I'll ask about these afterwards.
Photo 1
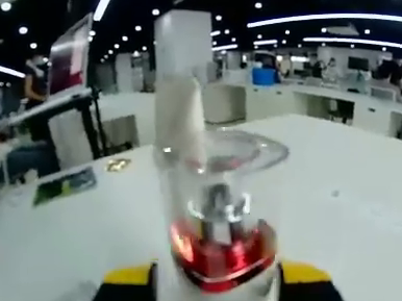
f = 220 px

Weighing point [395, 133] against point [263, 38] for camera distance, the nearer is point [395, 133].
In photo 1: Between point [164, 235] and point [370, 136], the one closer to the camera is point [164, 235].
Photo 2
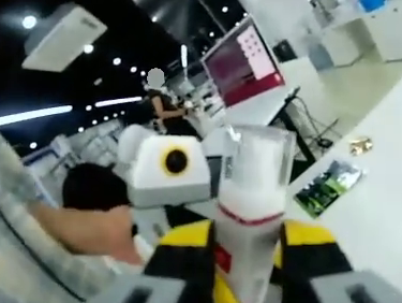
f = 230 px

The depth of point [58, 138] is 187 inches.
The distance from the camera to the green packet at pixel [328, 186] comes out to 17 inches.
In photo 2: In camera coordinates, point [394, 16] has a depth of 56 inches.
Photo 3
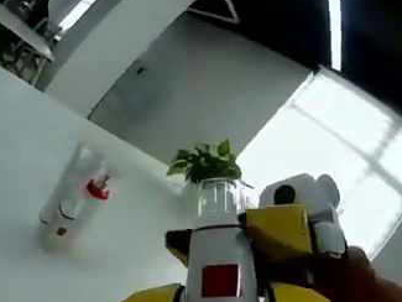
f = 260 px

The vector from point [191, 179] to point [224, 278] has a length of 45 inches.
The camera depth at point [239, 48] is 128 inches.
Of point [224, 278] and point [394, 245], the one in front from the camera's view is point [224, 278].
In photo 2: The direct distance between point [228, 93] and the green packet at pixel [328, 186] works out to 19 inches.
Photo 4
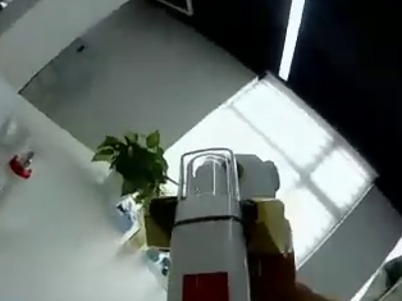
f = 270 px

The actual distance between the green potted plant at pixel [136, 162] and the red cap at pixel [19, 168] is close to 33 inches.
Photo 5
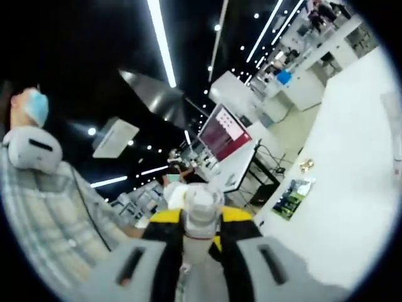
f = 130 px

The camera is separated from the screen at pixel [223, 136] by 26 inches.
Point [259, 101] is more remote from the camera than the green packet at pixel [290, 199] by 122 inches.
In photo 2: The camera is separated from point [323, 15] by 110 inches.
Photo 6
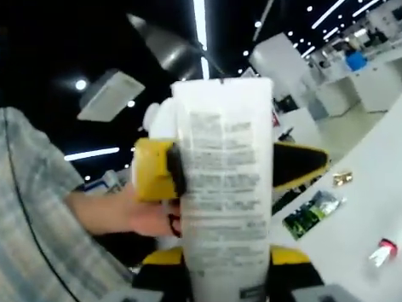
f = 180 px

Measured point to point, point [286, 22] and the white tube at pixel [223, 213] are 212 inches apart.
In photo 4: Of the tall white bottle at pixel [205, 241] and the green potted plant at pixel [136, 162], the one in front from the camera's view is the tall white bottle.
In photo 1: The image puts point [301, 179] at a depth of 14 inches.
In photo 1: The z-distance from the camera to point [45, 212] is 12 inches.
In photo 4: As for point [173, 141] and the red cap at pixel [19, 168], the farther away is point [173, 141].
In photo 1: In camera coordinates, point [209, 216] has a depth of 3 inches.
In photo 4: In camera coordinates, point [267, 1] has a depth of 95 inches.
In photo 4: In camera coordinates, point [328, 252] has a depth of 93 inches.
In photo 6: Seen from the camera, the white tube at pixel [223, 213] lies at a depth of 3 inches.
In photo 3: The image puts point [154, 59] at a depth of 145 inches.
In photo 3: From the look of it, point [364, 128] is 94 inches from the camera.
